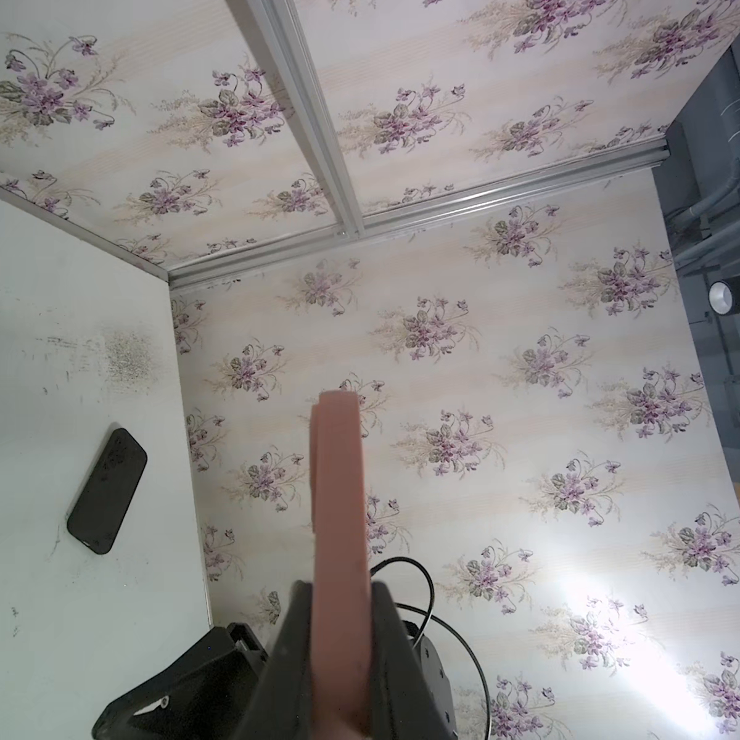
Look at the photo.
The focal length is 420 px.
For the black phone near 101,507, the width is 6.9 cm.
